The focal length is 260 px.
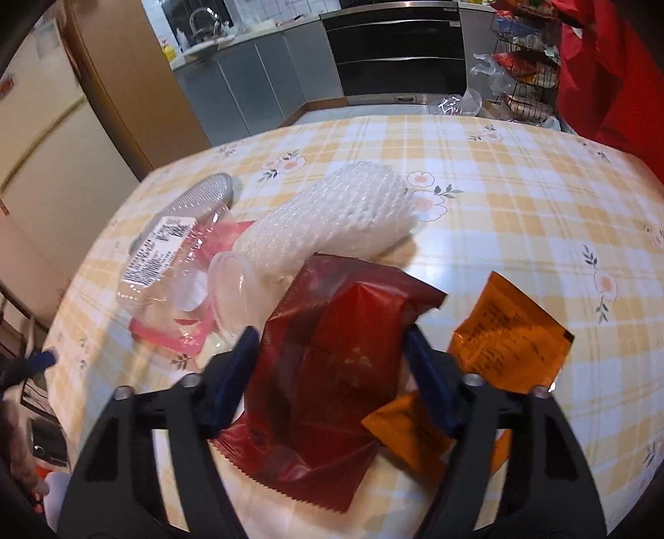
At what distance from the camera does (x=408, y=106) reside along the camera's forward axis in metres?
1.475

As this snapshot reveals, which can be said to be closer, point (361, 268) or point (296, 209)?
point (361, 268)

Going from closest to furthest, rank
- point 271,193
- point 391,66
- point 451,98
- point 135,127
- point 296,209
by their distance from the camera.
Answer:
point 296,209 < point 271,193 < point 135,127 < point 451,98 < point 391,66

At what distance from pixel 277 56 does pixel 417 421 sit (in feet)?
6.452

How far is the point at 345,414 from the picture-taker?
0.321ft

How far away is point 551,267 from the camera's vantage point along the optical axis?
13.6 cm

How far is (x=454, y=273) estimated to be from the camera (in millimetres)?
157

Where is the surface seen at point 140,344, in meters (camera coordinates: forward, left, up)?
(0.188, 0.186, -0.077)

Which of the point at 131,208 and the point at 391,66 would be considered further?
the point at 391,66

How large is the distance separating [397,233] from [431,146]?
16.3 centimetres

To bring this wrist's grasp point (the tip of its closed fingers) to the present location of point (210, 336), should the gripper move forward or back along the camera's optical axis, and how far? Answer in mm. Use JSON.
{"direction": "forward", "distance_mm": 44}

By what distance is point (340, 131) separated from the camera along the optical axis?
32.5cm

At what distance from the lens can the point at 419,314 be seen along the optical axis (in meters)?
0.107

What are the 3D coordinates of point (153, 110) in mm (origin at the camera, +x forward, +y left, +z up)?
(662, 690, 598)

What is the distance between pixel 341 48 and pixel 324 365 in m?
1.941

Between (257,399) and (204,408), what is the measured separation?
0.124ft

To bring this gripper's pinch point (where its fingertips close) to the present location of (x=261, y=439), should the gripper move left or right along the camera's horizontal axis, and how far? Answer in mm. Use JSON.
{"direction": "left", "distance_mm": 33}

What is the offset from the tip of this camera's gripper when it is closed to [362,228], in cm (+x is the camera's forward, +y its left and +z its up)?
(1.3, -1.5, 5.7)

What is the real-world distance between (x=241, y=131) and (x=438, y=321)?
147.3 cm

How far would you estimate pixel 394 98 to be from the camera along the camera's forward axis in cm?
152.4

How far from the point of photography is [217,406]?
0.065m

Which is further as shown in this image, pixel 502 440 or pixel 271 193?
pixel 271 193

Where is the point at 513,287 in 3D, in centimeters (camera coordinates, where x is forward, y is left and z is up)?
(12.0, -10.4, -1.3)

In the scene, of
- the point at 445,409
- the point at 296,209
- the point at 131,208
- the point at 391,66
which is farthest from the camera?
the point at 391,66

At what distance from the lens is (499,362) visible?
105mm

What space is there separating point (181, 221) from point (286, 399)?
188 mm

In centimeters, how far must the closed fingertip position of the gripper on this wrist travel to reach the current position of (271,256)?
5.7
